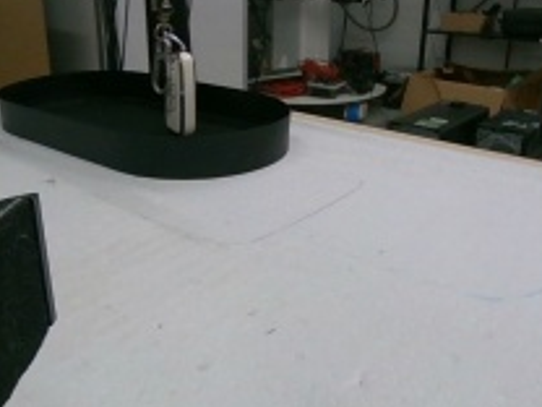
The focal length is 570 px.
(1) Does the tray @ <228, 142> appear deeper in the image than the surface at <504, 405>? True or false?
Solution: True.
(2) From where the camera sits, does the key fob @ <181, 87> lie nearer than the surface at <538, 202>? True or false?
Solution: False.
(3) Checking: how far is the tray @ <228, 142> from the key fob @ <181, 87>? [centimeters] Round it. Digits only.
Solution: 8
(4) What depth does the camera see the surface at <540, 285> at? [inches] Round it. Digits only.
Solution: 10
